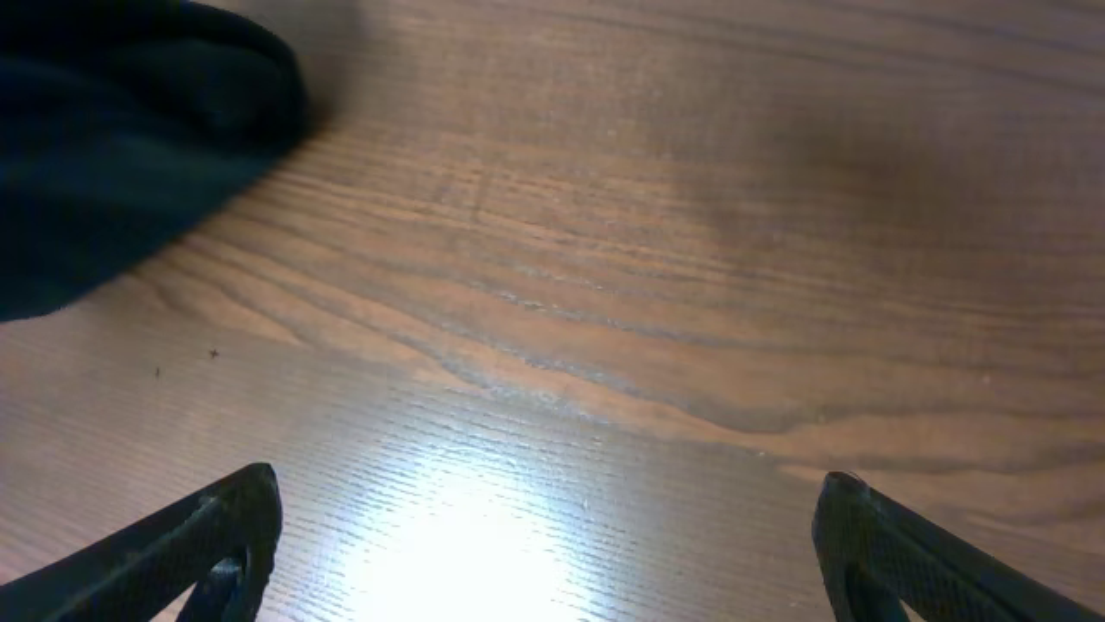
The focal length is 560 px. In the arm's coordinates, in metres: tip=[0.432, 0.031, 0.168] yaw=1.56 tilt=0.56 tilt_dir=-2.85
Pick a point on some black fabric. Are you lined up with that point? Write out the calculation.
Black fabric: pixel (156, 101)
Where the gripper would land: (616, 417)
Offset right in the image ≈ -0.244 m
Offset up in the image ≈ 0.165 m
Image right, in the arm's axes = (cos(yaw), sin(yaw)) = (cos(1.56), sin(1.56)) = (0.011, 1.000)
Image up, in the arm's axes = (-sin(yaw), cos(yaw)) = (-1.000, 0.011)
Move = offset right · image right + offset up · image up = -0.244 · (0.011, 1.000) + 0.165 · (-1.000, 0.011) = (-0.168, -0.242) m
Target = tip + move = (0.432, 0.031) + (-0.168, -0.242) = (0.264, -0.211) m
Distance to move = √((-0.168)² + (-0.242)²) = 0.295 m
Lined up (within 0.02 m)? 0.295 ≥ 0.02, so no
